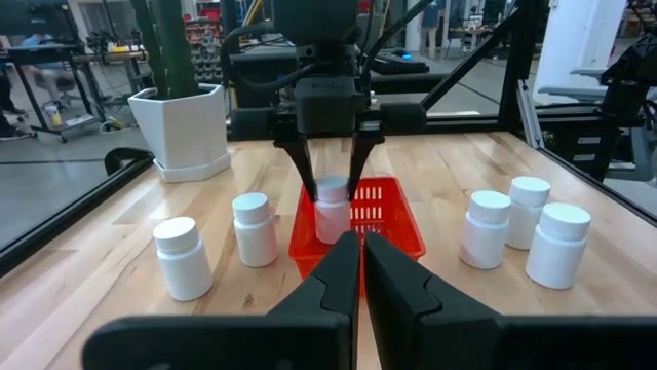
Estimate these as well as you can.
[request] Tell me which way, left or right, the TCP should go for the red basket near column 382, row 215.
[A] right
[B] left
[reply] A
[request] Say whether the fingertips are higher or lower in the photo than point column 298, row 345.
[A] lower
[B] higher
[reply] B
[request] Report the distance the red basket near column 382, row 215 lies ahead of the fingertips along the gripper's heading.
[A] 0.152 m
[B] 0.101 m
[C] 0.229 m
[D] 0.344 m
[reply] C
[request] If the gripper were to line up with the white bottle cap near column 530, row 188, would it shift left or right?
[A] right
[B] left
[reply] A
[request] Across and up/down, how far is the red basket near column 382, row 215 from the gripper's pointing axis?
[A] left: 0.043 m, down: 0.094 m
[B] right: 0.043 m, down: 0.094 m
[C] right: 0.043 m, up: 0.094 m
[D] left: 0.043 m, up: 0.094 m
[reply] B
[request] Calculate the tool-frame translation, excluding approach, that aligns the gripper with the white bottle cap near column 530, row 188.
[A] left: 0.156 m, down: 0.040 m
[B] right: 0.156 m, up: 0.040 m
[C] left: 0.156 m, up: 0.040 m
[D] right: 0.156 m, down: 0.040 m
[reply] D
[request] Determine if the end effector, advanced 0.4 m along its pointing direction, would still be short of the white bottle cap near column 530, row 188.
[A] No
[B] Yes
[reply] A
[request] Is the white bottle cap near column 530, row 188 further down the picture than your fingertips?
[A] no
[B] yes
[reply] A
